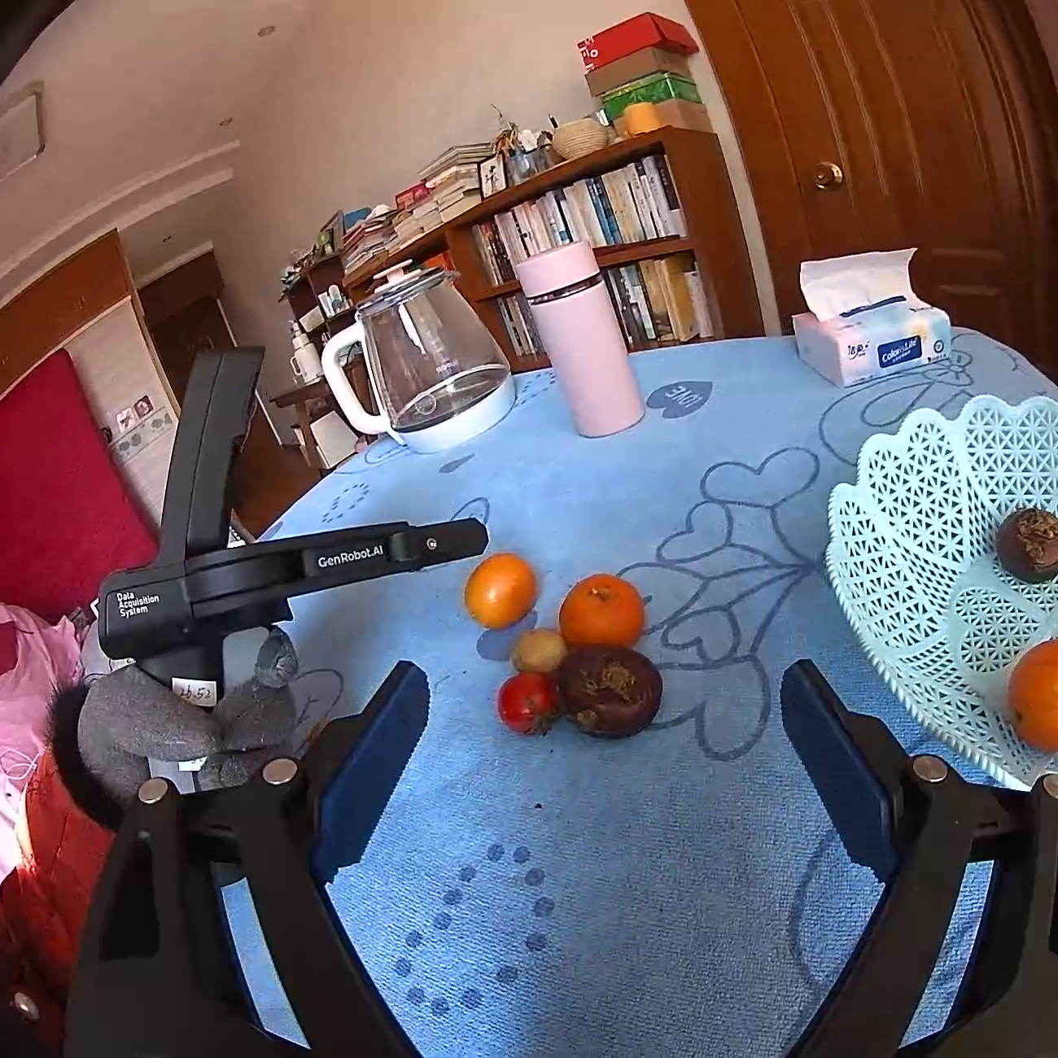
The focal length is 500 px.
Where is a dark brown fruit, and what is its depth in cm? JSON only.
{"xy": [612, 688], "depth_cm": 18.4}
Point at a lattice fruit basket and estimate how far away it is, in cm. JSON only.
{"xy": [937, 615], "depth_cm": 17.9}
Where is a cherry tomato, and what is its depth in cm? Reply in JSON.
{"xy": [526, 699], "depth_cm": 19.7}
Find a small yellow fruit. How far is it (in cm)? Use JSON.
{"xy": [539, 652], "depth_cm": 21.8}
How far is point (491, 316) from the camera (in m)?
1.50
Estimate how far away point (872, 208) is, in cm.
83.1
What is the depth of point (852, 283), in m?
0.36
